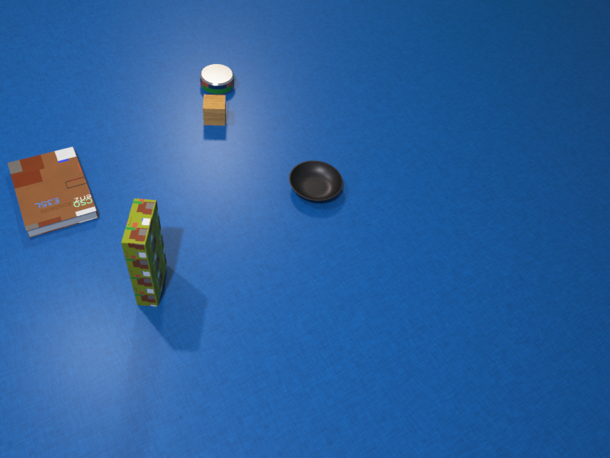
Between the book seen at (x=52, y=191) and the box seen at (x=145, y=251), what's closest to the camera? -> The box.
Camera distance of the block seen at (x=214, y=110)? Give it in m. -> Around 1.324m.
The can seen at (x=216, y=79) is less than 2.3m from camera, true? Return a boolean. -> True
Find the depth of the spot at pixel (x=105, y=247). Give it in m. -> Around 1.116m.
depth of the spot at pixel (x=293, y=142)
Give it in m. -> Around 1.352m.
